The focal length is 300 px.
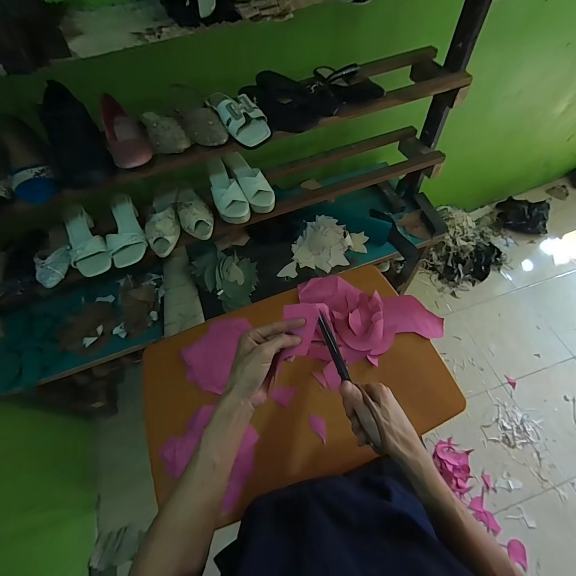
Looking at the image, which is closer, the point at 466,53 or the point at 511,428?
the point at 466,53

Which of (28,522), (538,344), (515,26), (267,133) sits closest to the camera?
(267,133)

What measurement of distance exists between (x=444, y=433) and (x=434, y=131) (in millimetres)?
1208

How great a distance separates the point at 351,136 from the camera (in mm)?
1137

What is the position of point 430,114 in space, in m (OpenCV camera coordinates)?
(0.451, -0.549, 0.961)

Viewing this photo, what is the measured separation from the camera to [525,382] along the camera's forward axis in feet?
4.526

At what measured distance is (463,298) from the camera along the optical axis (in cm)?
161.3

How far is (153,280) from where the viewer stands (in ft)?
3.383

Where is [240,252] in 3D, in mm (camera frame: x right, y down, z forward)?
(-169, -125, 1075)

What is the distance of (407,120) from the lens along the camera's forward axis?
3.445ft

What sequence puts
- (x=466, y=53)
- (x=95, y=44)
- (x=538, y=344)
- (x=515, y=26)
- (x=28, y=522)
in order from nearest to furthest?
(x=95, y=44) → (x=466, y=53) → (x=28, y=522) → (x=515, y=26) → (x=538, y=344)

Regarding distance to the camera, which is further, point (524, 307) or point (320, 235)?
point (524, 307)

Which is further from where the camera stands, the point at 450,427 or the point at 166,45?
the point at 450,427

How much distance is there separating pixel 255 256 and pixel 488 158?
1.489 metres

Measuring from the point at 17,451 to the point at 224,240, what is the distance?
2.995ft

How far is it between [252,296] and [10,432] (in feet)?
2.715

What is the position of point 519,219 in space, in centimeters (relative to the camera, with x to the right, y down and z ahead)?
(134.4, -39.6, 176.5)

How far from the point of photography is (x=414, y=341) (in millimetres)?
803

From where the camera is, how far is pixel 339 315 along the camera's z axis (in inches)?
33.13

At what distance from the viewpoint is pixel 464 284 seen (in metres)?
1.645

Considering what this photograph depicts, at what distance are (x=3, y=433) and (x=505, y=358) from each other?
1.947m

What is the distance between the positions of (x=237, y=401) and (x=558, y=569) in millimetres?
1507

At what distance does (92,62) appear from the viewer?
68.1cm
